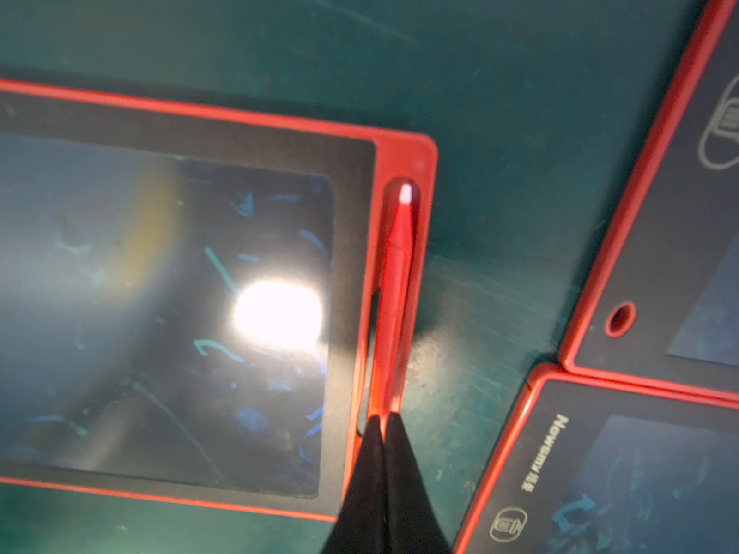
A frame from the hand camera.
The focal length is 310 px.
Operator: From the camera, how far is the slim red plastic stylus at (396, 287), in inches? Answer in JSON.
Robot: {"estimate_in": 3.3}
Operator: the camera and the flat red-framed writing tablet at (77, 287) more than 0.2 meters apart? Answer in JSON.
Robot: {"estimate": false}
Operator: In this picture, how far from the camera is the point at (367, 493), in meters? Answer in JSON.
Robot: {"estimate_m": 0.072}
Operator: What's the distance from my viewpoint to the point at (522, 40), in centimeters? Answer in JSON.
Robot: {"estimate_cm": 6.8}
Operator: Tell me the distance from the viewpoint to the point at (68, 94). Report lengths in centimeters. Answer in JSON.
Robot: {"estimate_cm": 7.6}
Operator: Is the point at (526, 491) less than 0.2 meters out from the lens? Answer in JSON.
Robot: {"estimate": true}
